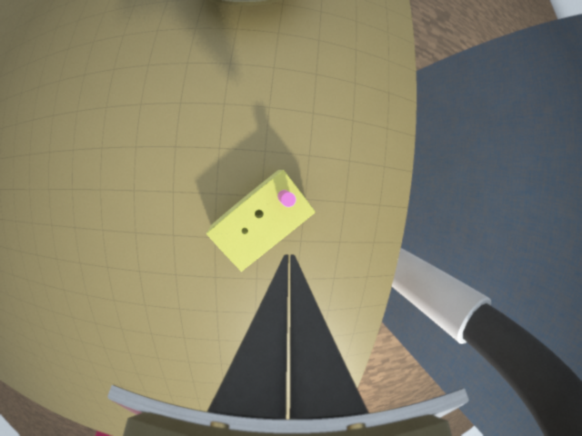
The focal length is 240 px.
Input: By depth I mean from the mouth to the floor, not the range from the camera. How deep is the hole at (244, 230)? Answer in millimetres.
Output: 6 millimeters
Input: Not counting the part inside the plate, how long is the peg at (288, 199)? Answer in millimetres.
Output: 19 millimeters
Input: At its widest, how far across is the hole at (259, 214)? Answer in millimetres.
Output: 7 millimeters
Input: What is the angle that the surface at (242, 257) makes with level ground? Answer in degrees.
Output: 0 deg
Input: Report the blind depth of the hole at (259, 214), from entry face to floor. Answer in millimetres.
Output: 11 millimeters
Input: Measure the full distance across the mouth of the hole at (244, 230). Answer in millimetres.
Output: 5 millimeters
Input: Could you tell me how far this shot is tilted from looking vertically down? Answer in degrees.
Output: 16 deg
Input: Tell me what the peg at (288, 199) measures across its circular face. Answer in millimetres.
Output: 10 millimeters
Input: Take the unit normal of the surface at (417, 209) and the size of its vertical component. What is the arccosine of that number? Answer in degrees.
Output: 90 deg
